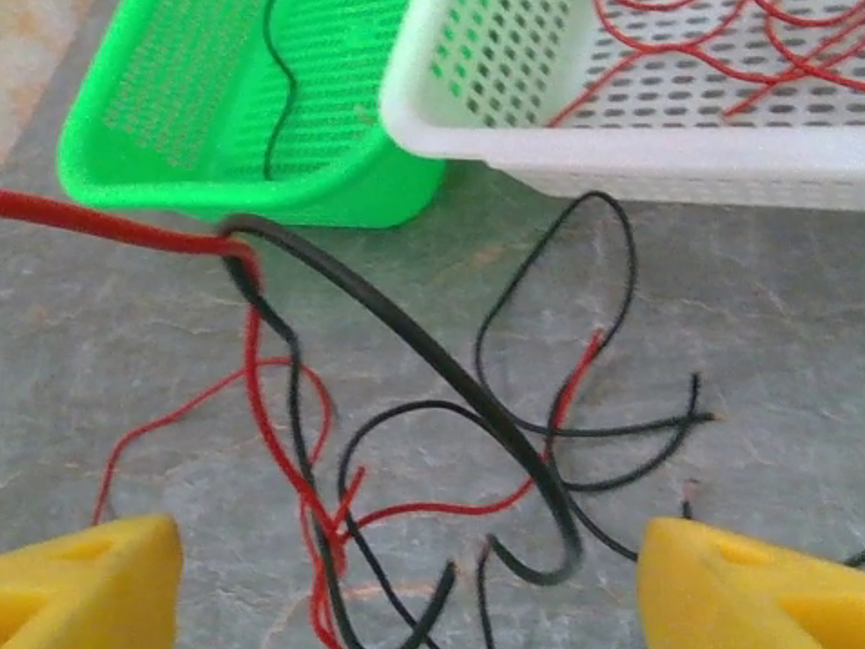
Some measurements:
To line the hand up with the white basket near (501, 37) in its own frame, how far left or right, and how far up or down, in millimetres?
right: 46 millimetres and up: 28 millimetres
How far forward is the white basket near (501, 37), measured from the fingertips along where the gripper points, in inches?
12 inches
